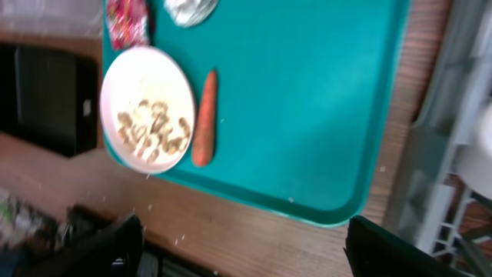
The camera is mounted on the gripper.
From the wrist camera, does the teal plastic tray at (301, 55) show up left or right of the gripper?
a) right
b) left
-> a)
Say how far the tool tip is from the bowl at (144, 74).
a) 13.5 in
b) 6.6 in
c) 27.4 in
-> a)
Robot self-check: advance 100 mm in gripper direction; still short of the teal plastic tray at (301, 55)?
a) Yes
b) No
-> a)
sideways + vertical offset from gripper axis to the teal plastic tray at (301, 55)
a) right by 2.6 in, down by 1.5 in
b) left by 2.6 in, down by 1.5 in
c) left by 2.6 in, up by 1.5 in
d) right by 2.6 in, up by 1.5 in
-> d)
